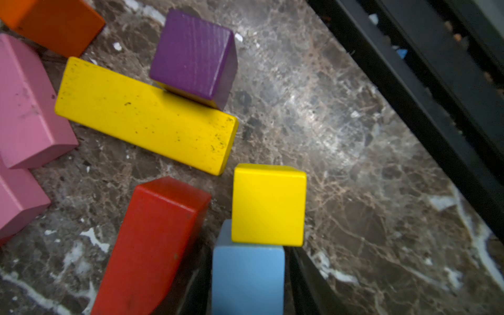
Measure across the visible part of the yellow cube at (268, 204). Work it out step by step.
Real size ~ 3.0 cm
Endpoints: (232, 202), (305, 207)
Apparent size = sqrt((305 - 232)**2 + (207 - 202)**2) = 73 px
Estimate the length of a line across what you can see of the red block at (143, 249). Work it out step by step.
Real size ~ 2.9 cm
Endpoints: (116, 240), (179, 263)
Apparent size = sqrt((179 - 116)**2 + (263 - 240)**2) = 67 px
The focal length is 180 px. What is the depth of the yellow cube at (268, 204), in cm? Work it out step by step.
Distance from the camera = focal length * real size / apparent size = 180 * 3.0 / 73 = 7.4 cm
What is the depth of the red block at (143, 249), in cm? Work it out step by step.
Distance from the camera = focal length * real size / apparent size = 180 * 2.9 / 67 = 7.8 cm
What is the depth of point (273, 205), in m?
0.07
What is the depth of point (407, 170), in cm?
10.1
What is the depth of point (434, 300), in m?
0.10
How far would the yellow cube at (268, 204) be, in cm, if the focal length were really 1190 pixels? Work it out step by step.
Distance from the camera = focal length * real size / apparent size = 1190 * 3.0 / 73 = 48.9 cm
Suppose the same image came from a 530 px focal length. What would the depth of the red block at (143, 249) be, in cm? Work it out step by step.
Distance from the camera = focal length * real size / apparent size = 530 * 2.9 / 67 = 22.9 cm
